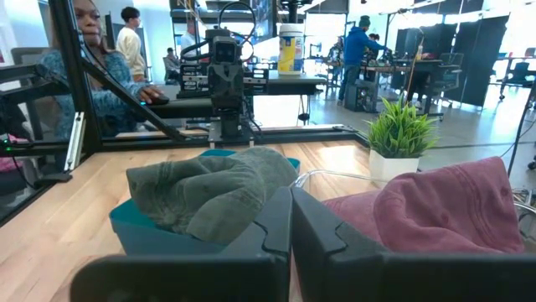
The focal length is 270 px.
<question>Horizontally speaking, is the maroon hat seen at (441, 210) right of the tool tip?</question>
<answer>yes</answer>
<question>image from the wrist: is it up or down to get on the blue bin seen at (146, 240)</question>
<answer>down</answer>
<question>How far forward is the blue bin seen at (146, 240), measured from the fingertips along where the gripper points?</question>
<answer>about 14.2 centimeters</answer>
<question>Report fingertip-to-small potted plant seen at (400, 135) range.</question>
<answer>about 42.9 centimeters</answer>
<question>Measure how far the maroon hat seen at (441, 210) sits above or below the gripper's centerline in the wrist view.</question>
<answer>down: 7.7 centimeters</answer>
<question>am i left of the blue bin seen at (146, 240)</question>
<answer>no</answer>
